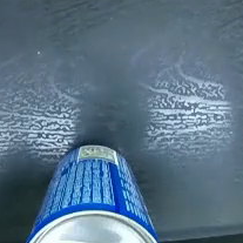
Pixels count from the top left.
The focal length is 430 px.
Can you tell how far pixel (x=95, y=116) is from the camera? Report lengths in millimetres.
Approximately 273 millimetres.
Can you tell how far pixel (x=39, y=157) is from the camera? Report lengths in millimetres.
Approximately 274 millimetres.
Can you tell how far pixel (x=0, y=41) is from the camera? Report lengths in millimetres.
Approximately 264 millimetres.
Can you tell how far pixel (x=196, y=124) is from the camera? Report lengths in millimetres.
Approximately 276 millimetres.
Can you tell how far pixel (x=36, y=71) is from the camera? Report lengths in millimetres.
Approximately 268 millimetres.
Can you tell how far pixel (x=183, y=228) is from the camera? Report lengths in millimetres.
Approximately 284 millimetres.
